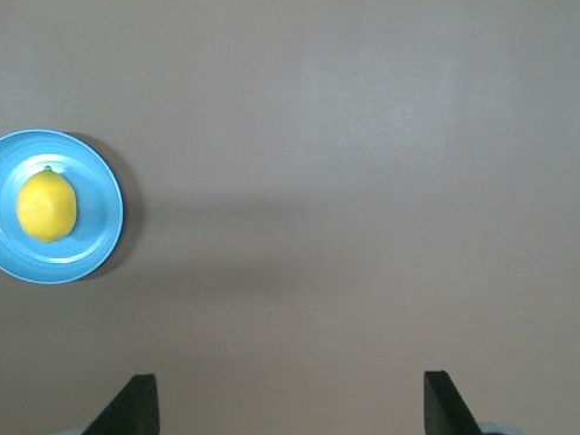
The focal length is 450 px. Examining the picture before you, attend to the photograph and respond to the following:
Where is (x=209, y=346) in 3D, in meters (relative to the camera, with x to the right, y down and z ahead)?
(-0.110, 0.179, 0.636)

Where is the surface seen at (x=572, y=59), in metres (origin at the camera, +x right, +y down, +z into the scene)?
(0.366, -0.206, 0.556)

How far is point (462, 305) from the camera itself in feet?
2.008

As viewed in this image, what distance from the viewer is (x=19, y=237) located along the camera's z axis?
2.005 feet

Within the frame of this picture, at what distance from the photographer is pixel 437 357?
24.59 inches

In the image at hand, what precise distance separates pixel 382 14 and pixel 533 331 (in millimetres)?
477

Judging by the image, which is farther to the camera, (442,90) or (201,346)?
(201,346)

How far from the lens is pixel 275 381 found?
25.18 inches

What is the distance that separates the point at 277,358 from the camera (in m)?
0.634

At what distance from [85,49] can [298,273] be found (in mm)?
395

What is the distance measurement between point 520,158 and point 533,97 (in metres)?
0.080

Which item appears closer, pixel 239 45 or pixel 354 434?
pixel 239 45

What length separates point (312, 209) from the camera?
1.974 feet

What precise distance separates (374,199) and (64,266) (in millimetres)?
416

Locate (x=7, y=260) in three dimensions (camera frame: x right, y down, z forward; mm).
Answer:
(-365, 55, 609)

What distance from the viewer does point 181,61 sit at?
0.581 metres

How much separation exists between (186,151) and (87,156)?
123mm

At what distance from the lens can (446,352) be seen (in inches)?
24.52

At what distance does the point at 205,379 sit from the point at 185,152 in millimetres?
315

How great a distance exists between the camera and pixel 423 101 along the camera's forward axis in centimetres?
57.4

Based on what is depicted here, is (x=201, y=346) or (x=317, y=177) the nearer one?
(x=317, y=177)
